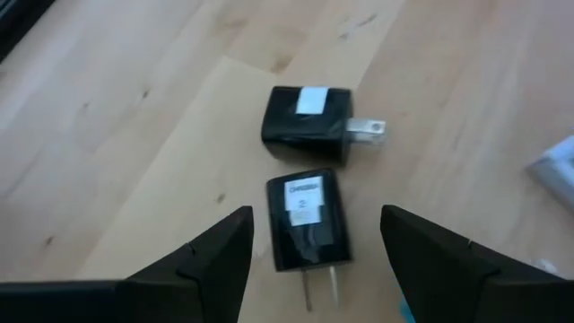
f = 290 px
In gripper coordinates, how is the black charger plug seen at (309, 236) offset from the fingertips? Head 0.2 cm left, 0.9 cm down and 0.0 cm forward.
